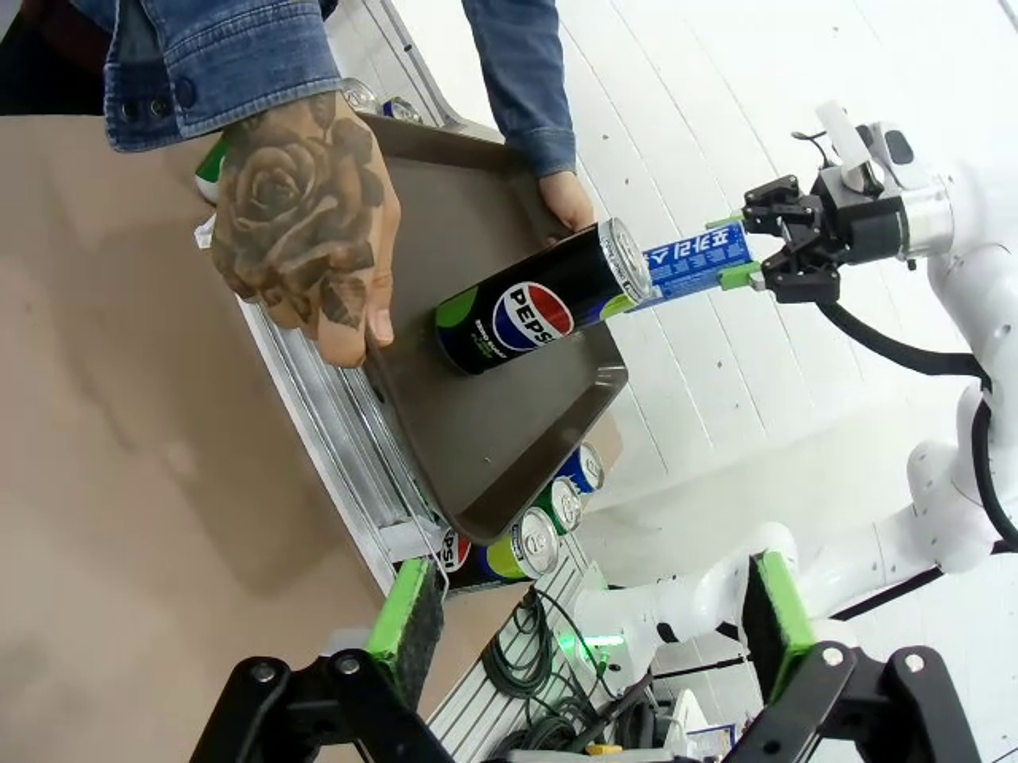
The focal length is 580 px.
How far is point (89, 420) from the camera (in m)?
0.31
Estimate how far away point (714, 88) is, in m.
1.54
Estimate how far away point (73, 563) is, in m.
0.27
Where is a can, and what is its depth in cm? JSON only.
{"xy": [549, 294], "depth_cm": 35.9}
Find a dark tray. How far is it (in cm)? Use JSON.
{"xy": [489, 436], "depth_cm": 42.4}
